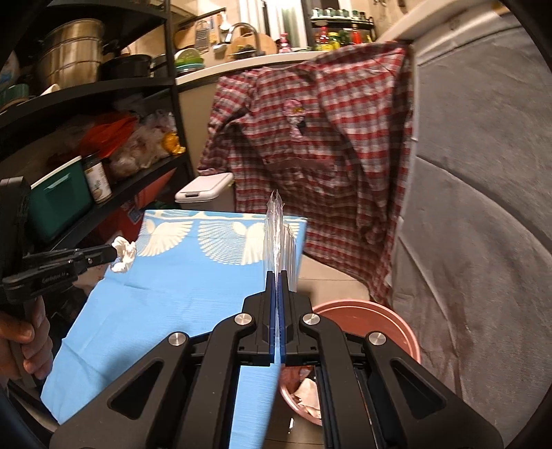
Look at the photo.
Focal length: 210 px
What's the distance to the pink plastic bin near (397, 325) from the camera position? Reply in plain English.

Roughly 31.8 centimetres.

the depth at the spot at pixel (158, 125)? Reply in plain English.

Around 79.5 centimetres.

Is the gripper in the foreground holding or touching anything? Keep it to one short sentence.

It seems to have a thin, clear, crinkled piece of plastic at its tips.

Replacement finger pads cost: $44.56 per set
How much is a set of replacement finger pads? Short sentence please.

A set costs $44.56.

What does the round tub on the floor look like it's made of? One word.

Plastic

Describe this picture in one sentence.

A black gripper points into a cluttered kitchen area with a blue-covered surface, dark shelves of pots and bags, hanging checked fabric and a grey cover on the right.

